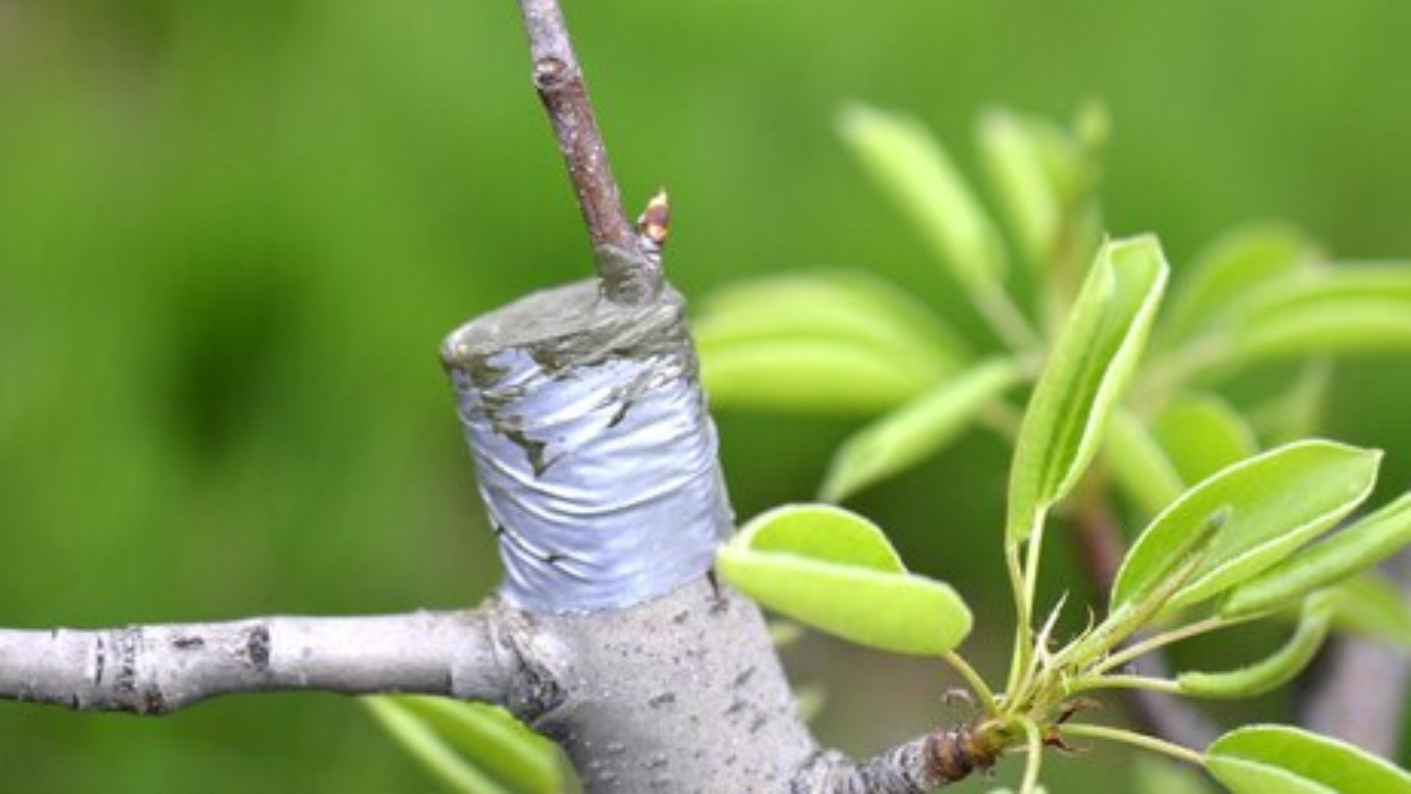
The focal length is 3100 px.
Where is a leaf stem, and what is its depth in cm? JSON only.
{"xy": [1134, 740], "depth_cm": 41.2}
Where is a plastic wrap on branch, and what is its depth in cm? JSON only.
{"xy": [590, 447], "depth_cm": 40.4}
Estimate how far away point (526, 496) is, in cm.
40.7
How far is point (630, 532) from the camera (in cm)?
40.6
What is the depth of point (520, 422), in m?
0.41
